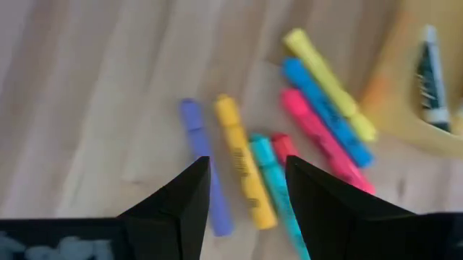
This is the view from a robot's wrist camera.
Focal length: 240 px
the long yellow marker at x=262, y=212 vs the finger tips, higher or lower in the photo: lower
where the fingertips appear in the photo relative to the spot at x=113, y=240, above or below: above
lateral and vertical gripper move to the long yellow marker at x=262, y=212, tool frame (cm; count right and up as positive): [1.8, -8.3]
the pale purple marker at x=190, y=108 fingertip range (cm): 11.5
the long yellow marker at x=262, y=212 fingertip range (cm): 10.9
